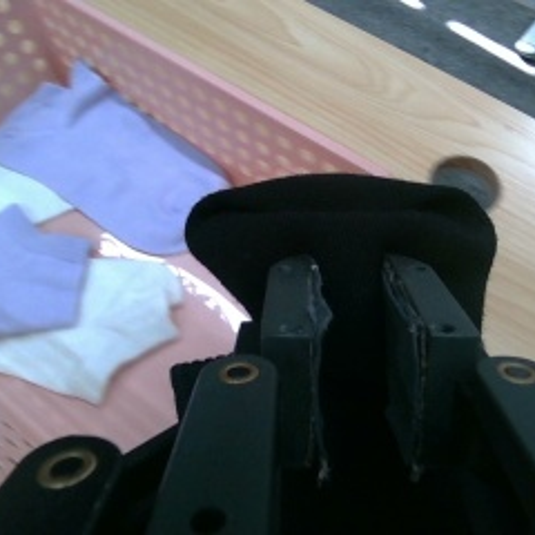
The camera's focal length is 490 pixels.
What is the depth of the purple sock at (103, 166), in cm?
33.7
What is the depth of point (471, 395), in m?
0.070
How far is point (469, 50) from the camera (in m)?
1.219
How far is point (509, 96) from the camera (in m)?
1.156
